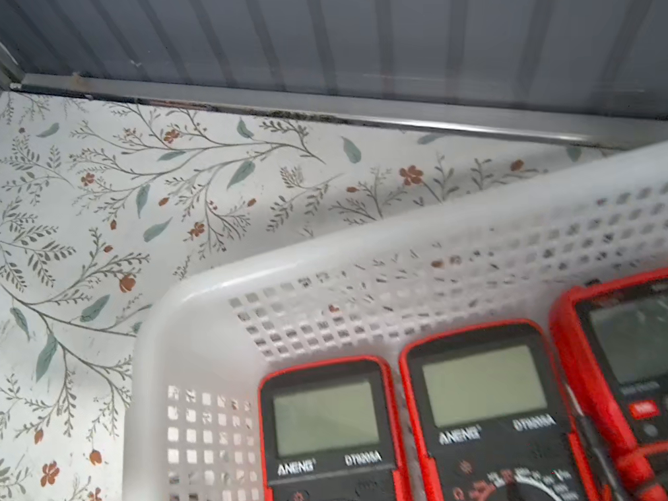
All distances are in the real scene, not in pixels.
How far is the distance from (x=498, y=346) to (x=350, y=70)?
0.915 ft

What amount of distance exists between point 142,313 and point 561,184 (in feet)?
1.051

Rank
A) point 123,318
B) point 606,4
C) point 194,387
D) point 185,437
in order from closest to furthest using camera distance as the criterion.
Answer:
1. point 185,437
2. point 194,387
3. point 606,4
4. point 123,318

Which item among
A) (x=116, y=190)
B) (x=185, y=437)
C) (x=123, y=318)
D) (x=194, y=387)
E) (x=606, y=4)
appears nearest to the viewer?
(x=185, y=437)

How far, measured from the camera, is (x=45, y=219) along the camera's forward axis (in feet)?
1.439

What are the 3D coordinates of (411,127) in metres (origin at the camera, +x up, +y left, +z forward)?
(0.099, -0.068, 0.409)

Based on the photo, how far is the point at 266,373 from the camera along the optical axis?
1.016 ft

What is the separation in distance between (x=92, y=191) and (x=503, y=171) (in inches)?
15.07

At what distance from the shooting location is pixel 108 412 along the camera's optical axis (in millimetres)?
334

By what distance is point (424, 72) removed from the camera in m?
0.408

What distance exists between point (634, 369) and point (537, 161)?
18.0 centimetres

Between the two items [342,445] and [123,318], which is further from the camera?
[123,318]

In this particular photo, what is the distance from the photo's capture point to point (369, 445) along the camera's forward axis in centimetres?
25.4

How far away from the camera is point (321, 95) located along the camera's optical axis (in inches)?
17.98

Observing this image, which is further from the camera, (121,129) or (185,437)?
(121,129)

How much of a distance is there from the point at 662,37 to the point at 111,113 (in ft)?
1.606

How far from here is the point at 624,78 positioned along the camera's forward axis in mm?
356

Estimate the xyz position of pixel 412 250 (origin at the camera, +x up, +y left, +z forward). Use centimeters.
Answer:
(-0.1, -4.3, 24.8)

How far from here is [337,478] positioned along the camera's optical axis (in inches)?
9.81

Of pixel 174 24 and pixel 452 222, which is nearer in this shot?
pixel 452 222

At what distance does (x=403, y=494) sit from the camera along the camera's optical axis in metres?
0.240

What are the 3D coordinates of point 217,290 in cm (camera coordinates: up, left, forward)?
(-2.2, 6.5, 24.4)

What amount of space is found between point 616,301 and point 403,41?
25.2 cm
